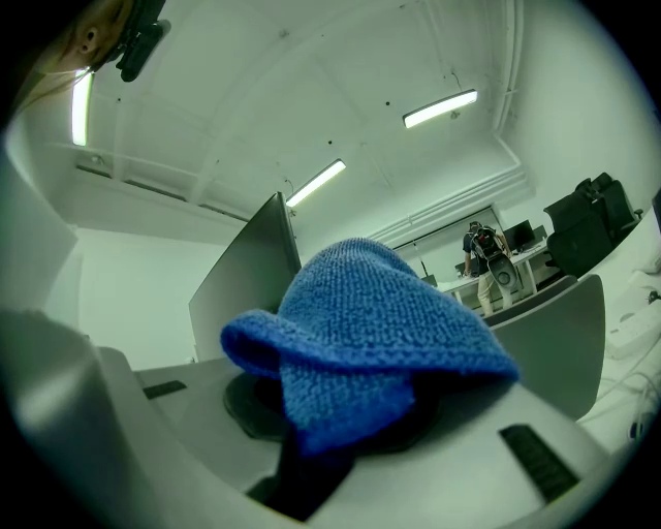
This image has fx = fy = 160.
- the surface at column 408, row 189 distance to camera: 2.74 m
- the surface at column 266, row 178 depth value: 2.56 m
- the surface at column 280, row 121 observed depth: 1.68 m
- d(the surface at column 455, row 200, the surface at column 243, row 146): 3.56 m
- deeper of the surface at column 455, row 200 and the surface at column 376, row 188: the surface at column 376, row 188
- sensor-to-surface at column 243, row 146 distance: 1.84 m
